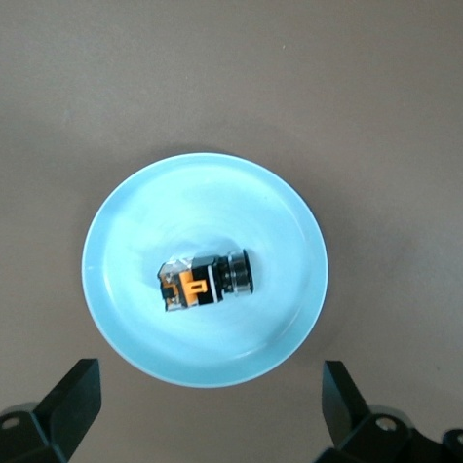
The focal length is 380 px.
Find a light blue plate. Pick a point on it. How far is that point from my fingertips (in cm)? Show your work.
Where the fingertips would meet: pixel (211, 380), depth: about 16.4 cm
Light blue plate: pixel (203, 204), depth: about 29.0 cm
Ahead = object depth - fingertip depth = 29.0 - 16.4 = 12.6 cm
Right of the fingertips: about -1.4 cm
Down from the fingertips: about -8.8 cm
Straight-line distance = sqrt(ahead^2 + right^2 + down^2) = sqrt(12.6^2 + (-1.4)^2 + (-8.8)^2) = 15.4 cm
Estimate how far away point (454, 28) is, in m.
0.27
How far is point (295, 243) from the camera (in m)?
0.29
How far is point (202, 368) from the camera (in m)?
0.31
